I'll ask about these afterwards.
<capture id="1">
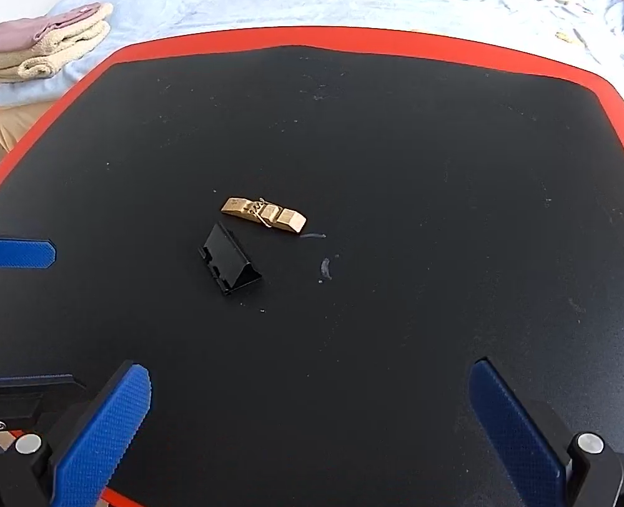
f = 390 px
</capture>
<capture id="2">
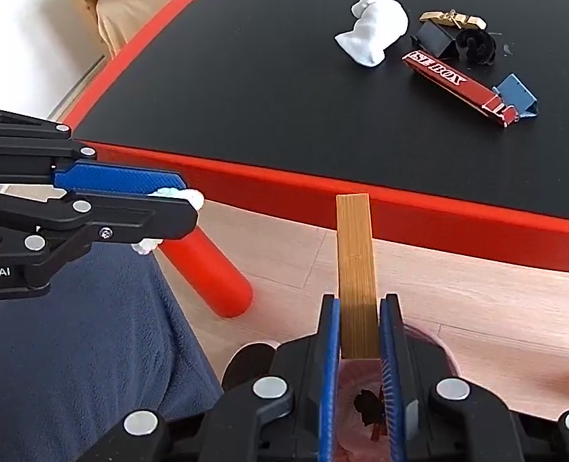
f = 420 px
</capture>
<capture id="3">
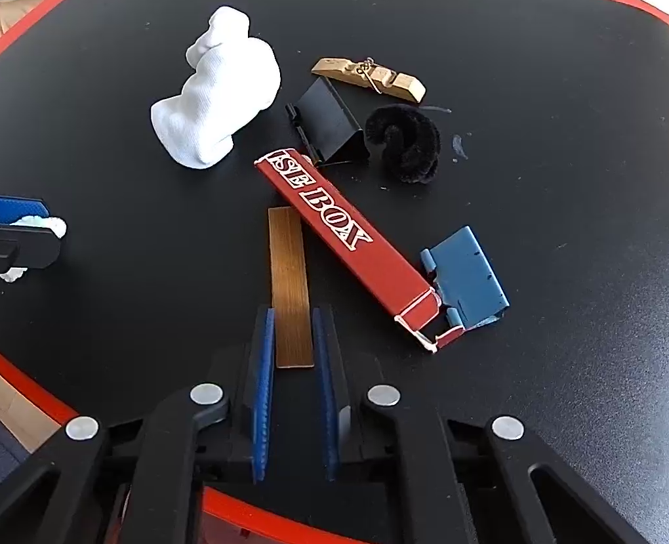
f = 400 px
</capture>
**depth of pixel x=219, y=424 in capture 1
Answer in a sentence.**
That's 17.5 cm.

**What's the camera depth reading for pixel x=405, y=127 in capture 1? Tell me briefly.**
Somewhere near 29.5 cm.

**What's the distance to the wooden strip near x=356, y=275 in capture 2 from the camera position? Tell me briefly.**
Roughly 13.2 cm.

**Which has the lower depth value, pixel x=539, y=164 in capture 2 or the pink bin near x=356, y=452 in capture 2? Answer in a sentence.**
Pixel x=539, y=164 in capture 2 is closer to the camera.

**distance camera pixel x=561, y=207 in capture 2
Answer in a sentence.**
Its depth is about 19.8 cm.

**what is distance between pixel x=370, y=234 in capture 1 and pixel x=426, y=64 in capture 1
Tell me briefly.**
Around 23.9 cm.

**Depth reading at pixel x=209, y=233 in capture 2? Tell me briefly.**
Estimated at 87.9 cm.

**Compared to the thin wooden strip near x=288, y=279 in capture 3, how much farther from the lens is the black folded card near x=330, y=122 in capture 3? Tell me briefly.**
Approximately 2.1 cm.

